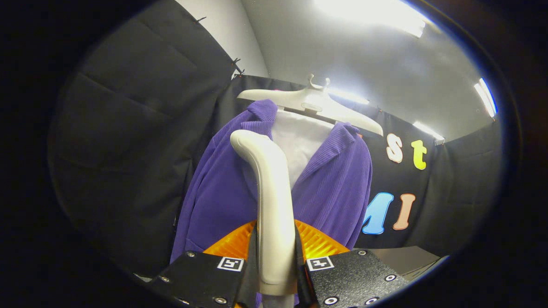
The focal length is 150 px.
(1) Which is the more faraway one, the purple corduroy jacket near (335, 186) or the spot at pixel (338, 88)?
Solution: spot at pixel (338, 88)
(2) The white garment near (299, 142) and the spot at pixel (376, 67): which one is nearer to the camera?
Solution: white garment near (299, 142)
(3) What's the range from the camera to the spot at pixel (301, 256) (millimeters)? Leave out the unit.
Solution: 75
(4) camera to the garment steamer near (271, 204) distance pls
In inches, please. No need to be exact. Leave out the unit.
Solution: 5
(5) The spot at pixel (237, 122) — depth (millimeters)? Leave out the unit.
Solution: 302
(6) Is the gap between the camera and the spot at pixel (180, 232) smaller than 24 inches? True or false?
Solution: true
